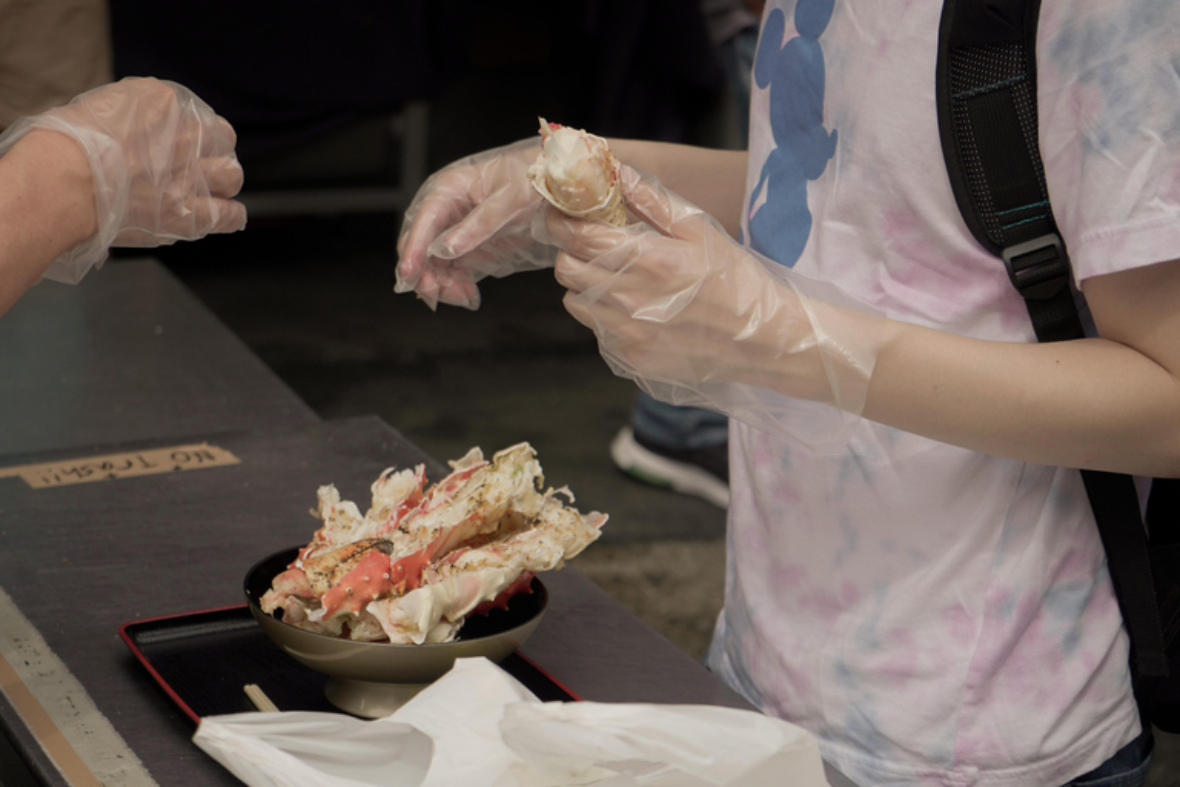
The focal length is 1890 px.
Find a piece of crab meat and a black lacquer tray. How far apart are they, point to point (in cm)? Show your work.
Piece of crab meat: at (578, 174), depth ≈ 102.6 cm
Black lacquer tray: at (248, 655), depth ≈ 111.9 cm
Offset across the image ≈ 33.6 cm
Depth offset = 111.9 - 102.6 = 9.3 cm
Total distance = √(offset across the image² + depth offset²) = √(33.6² + 9.3²) = 34.9 cm
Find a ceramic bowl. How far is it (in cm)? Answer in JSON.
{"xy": [386, 661], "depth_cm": 102.6}
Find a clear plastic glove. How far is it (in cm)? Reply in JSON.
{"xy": [713, 317], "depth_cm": 104.3}
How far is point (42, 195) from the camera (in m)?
1.094
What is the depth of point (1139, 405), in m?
1.011
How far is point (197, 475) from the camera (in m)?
1.384
